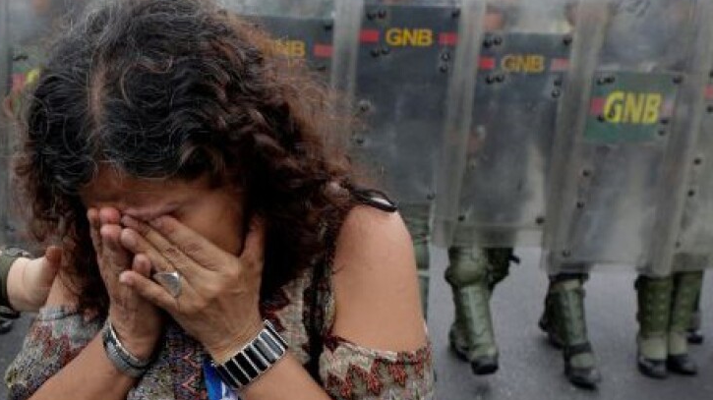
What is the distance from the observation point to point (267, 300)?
1.18 metres

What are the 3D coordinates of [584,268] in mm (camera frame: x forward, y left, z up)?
(3965, -1049, -316)

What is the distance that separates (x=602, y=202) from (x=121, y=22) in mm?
3096

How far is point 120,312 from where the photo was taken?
111cm

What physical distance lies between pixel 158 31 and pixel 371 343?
48 centimetres

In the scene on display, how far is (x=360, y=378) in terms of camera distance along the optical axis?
114 cm

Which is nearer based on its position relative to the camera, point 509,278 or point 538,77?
point 538,77

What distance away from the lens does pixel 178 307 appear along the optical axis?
1.05m

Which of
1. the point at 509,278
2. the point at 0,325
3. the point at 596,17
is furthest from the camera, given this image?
the point at 509,278

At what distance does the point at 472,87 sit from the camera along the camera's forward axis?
144 inches

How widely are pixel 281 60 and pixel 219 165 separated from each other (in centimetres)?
20

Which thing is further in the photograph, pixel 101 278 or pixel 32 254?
pixel 32 254

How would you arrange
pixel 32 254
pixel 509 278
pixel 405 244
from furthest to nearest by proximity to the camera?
pixel 509 278
pixel 32 254
pixel 405 244

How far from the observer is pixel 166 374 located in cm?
117

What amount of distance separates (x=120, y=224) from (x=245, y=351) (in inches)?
8.7

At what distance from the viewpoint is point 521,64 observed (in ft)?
12.0

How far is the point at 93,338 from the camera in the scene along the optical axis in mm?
1193

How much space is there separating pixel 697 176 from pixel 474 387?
1382 millimetres

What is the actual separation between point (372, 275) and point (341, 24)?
2.56m

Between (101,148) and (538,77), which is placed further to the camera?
(538,77)

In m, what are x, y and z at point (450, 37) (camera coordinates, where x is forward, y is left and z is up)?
(3.59, -0.39, 0.68)

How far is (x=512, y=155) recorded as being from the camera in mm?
3761

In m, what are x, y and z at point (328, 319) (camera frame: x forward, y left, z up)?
(1.17, 0.04, -0.16)
